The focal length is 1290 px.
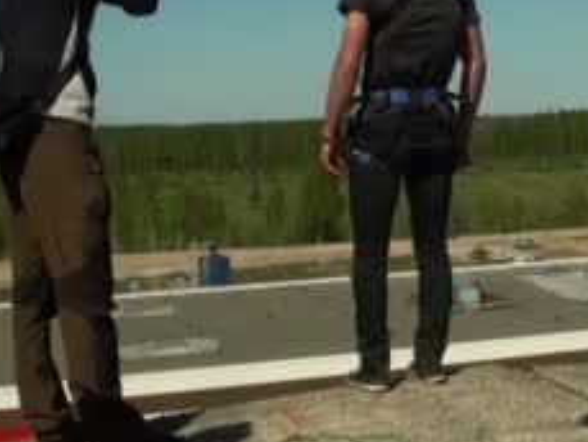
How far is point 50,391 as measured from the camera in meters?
3.73

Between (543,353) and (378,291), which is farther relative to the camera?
(543,353)

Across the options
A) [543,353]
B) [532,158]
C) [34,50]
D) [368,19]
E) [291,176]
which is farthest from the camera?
[532,158]

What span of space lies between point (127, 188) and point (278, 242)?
5.23 m

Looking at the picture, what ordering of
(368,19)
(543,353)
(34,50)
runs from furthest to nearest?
(543,353), (368,19), (34,50)

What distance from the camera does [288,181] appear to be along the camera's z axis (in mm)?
30380

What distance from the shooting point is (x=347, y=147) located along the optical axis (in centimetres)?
418

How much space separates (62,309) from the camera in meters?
3.42

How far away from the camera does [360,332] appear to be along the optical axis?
14.1ft

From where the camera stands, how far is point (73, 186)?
336 cm

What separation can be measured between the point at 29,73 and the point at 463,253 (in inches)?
491

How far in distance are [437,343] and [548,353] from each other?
246 centimetres

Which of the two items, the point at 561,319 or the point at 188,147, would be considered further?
the point at 188,147

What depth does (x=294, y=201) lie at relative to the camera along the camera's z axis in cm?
2253

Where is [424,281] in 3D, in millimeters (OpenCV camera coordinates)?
(438, 203, 4323)

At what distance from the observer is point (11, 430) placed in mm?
5480

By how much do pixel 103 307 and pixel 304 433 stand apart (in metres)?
0.79

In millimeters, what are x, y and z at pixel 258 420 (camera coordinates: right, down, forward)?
(-109, 624, 4123)

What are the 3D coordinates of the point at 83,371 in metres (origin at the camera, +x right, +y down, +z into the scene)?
(-0.54, 0.39, 3.45)

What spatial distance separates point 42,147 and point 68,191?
0.13 metres

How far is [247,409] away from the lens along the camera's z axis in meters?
4.28

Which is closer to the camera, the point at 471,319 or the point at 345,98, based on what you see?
the point at 345,98

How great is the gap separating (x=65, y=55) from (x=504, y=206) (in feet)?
67.7
